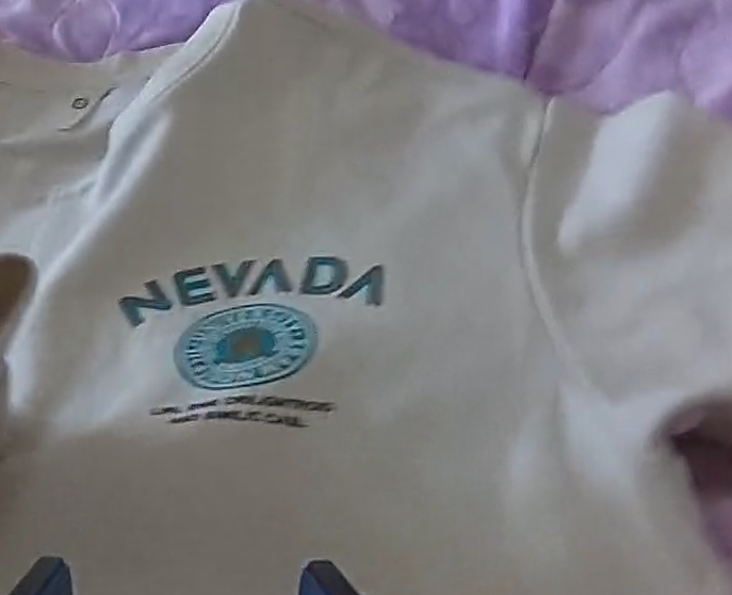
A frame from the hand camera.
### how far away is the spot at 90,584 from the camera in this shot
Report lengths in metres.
Around 0.195 m.

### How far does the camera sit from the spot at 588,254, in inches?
11.6 in or so.

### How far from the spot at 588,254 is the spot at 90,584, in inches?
~8.2 in

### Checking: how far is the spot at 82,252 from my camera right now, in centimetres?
29.0 cm, roughly.

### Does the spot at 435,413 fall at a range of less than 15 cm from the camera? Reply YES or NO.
NO.

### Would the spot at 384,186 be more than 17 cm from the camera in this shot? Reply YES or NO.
YES.

